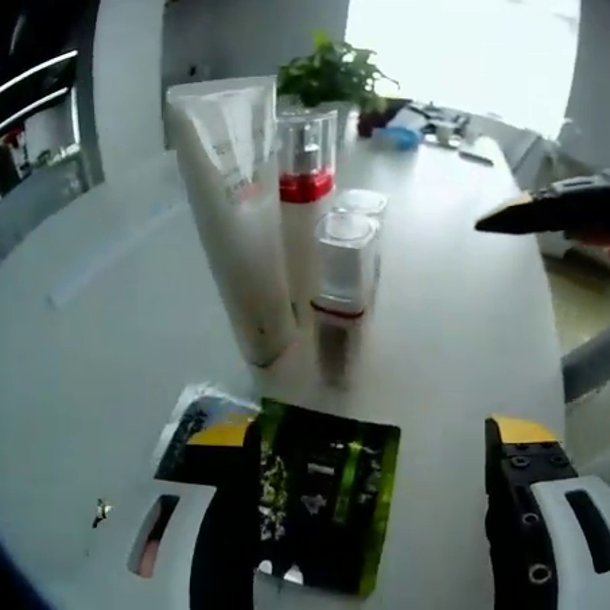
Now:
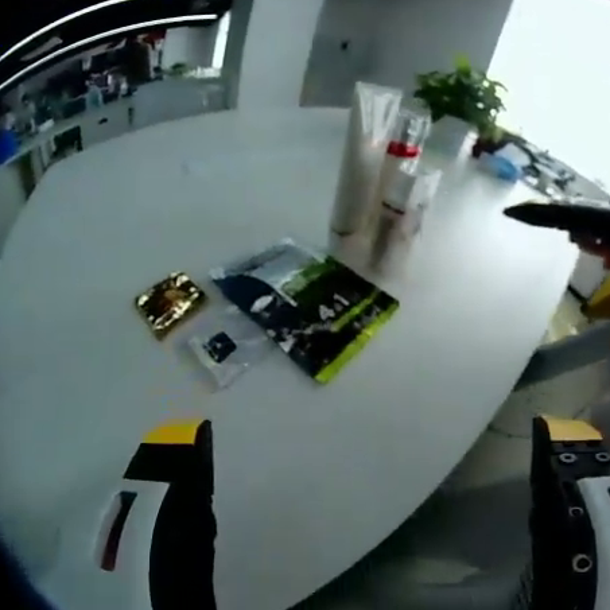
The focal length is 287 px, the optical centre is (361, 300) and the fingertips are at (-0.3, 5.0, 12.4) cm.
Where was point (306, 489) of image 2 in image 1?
out of view
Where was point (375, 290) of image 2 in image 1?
[356, 427]
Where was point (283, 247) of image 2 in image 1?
[195, 406]
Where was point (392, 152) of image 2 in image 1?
[291, 198]
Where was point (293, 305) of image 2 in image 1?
[266, 513]
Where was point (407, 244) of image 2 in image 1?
[365, 334]
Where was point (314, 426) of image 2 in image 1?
out of view
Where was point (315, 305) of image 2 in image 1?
[294, 498]
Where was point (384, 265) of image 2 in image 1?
[348, 377]
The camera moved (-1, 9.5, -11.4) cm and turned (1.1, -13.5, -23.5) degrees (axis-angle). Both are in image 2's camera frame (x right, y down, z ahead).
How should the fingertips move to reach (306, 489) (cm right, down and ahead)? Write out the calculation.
Same point in image 1: out of view, so can't triangulate
Depth by eye ≈ 15.2 cm
Right of the camera ≈ -3.6 cm
Down from the camera ≈ 12.1 cm
From the fingertips = (right, down, depth) - fingertips = (-3.6, 12.1, 15.2) - (-0.3, 5.0, 12.4) = (-3.3, 7.1, 2.8) cm
Would closing now pinch that exact spot? no
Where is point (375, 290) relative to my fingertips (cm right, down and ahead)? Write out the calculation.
Same point in image 1: (356, 427)
Lens distortion: small
Without the rotation = (356, 427) rotated by (-1.1, 13.5, 23.5) degrees = (370, 435)
Disparity in y = 435 - 290 = 145 px
Pixels from centre = 435 - 300 = 135 px
Depth = (focal length × move down - pixels from centre × move ahead) / disparity = (287 × 9.5 - 135 × (-11.4)) / 145 = (2726.5 - (-1539)) / 145 = 4265.5 / 145 = 29.4 cm
Right of the camera = (x - centre x) × depth / focal length = (375 - 361) × 29.4 / 287 = 1.4 cm
Down from the camera = (y - centre y) × depth / focal length = (290 - 300) × 29.4 / 287 = -1.0 cm
From the fingertips = (right, down, depth) - fingertips = (1.4, -1.0, 29.4) - (-0.3, 5.0, 12.4) = (1.7, -6.0, 17.0) cm
Would closing now pinch that exact spot? no
